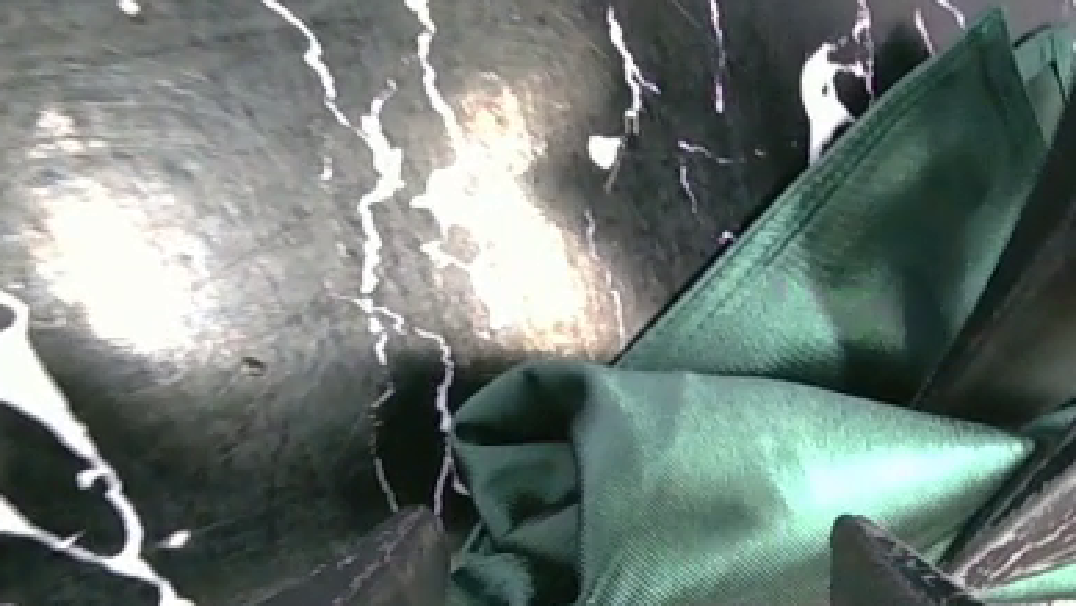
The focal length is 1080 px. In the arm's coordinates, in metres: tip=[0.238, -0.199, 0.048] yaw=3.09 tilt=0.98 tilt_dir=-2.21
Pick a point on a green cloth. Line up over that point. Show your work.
Green cloth: pixel (670, 482)
Where the gripper would land: (582, 524)
Offset right in the picture ≈ 0.015 m
Offset up in the picture ≈ 0.006 m
Picture right, in the arm's axes = (cos(yaw), sin(yaw)) = (cos(3.09), sin(3.09)) = (-0.999, 0.052)
Picture up, in the arm's axes = (-sin(yaw), cos(yaw)) = (-0.052, -0.999)
Move = offset right * picture right + offset up * picture up = 0.015 * (-0.999, 0.052) + 0.006 * (-0.052, -0.999) = (-0.015, -0.005) m
New position = tip + move = (0.238, -0.199) + (-0.015, -0.005) = (0.223, -0.204) m
Distance to move = sqrt((-0.015)^2 + (-0.005)^2) = 0.016 m
Already lined up (within 0.02 m)? 0.016 < 0.02, so yes
